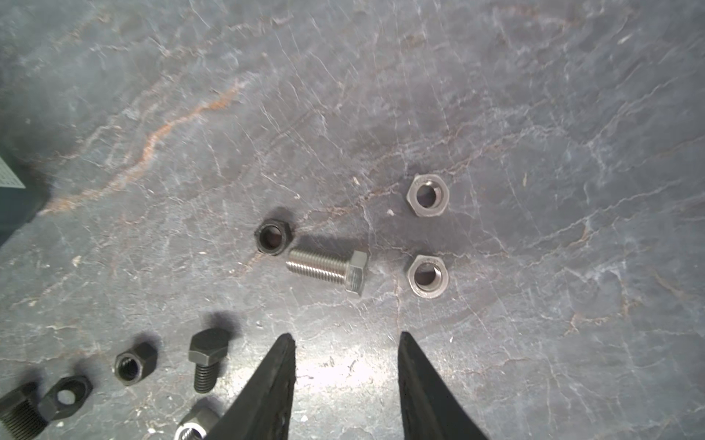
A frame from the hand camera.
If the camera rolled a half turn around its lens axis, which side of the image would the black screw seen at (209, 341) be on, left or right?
right
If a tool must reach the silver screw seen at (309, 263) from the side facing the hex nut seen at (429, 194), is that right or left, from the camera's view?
right
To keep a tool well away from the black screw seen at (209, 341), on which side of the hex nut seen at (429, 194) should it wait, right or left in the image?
right
